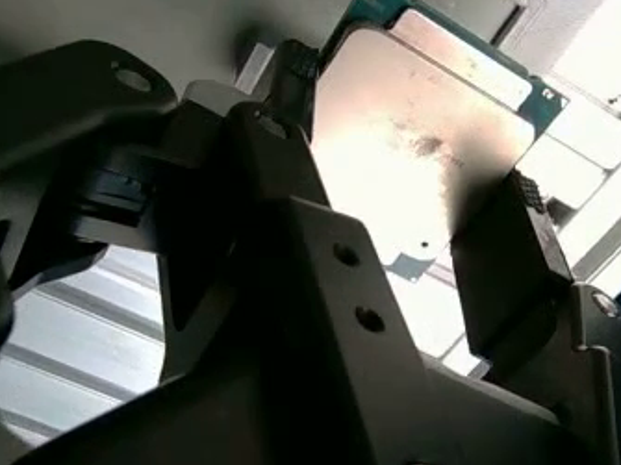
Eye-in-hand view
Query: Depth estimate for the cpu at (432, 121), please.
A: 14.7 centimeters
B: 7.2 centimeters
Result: A
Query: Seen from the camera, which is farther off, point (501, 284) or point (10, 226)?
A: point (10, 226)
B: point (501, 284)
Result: B
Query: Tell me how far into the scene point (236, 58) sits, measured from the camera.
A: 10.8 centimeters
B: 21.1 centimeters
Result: B
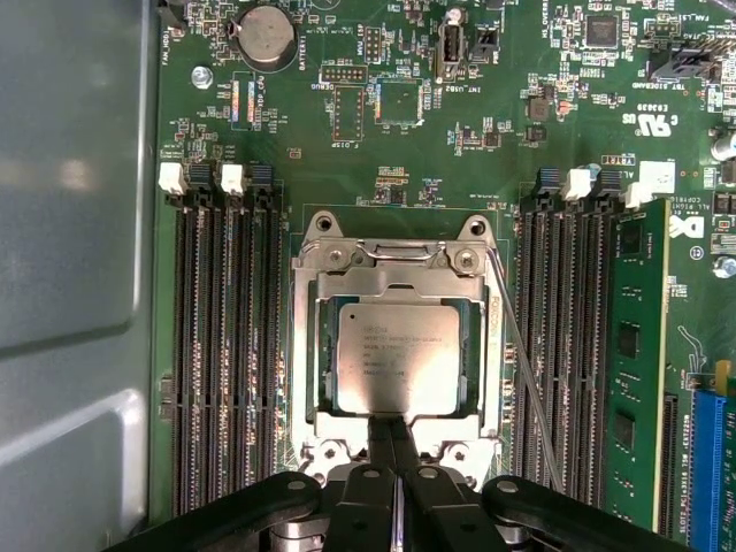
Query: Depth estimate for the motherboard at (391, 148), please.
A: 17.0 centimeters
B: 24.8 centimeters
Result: A
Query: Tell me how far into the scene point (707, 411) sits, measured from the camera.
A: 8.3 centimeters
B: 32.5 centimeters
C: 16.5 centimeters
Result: C
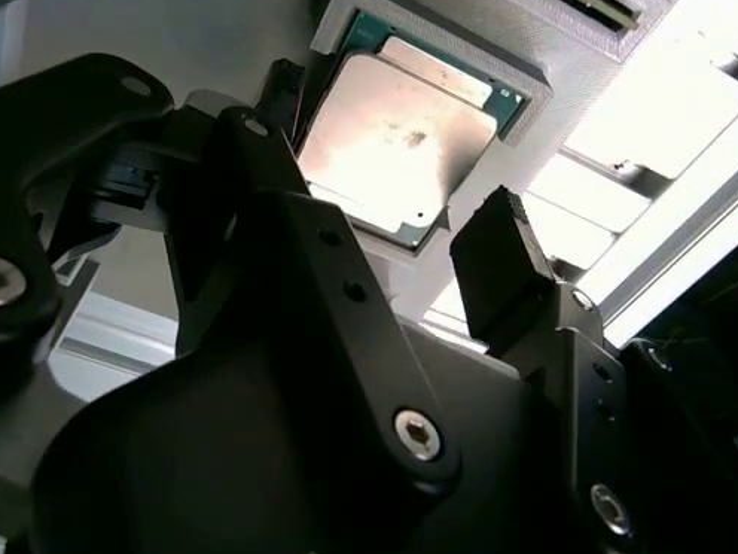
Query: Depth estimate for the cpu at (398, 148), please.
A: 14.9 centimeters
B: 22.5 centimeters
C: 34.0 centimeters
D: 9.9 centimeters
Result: A
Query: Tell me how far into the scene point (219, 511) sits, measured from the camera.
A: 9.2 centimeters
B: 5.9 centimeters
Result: B
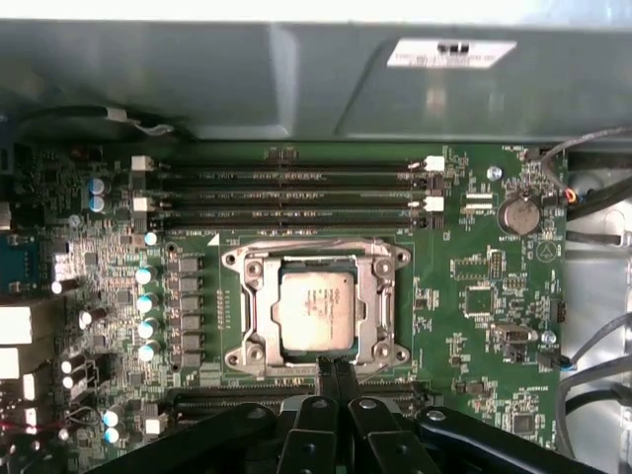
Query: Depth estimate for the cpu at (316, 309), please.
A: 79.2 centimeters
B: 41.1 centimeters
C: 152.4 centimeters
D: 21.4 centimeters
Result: D
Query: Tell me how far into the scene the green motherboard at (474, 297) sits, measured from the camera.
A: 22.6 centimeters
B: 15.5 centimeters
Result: A
